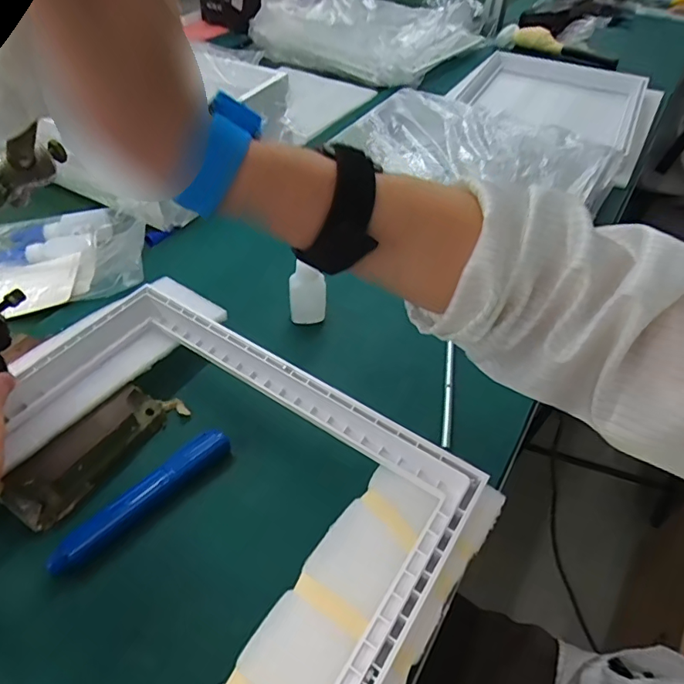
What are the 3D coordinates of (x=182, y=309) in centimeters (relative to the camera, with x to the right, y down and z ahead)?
(-13.5, -2.7, 42.1)

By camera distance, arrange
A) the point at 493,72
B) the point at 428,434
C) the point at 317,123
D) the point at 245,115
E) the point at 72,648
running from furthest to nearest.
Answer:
the point at 317,123 > the point at 493,72 > the point at 428,434 > the point at 72,648 > the point at 245,115

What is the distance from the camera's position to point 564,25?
935mm

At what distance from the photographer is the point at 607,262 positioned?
0.886 feet

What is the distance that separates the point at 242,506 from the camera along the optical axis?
0.385m

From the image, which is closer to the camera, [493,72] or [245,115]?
[245,115]

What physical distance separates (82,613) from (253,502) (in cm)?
12.9

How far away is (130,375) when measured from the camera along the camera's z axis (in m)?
0.416

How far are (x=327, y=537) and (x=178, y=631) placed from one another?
0.362 feet

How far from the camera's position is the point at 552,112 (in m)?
0.914

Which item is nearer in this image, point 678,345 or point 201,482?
point 678,345

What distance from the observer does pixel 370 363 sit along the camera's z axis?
1.617 feet

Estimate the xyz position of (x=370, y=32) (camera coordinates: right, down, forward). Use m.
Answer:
(0.047, -0.512, 0.837)

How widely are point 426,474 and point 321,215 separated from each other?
198mm

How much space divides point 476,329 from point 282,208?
4.79 inches

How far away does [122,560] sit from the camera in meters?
0.349

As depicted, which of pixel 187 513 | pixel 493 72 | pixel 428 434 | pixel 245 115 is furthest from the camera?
pixel 493 72

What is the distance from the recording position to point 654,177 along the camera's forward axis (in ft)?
4.503

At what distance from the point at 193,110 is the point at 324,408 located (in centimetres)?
22.7

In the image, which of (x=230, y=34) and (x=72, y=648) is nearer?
(x=72, y=648)

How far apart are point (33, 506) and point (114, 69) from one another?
0.995 ft

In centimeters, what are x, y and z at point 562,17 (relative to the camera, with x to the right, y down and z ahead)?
(38.3, -56.5, 89.2)

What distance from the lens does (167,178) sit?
23.9cm
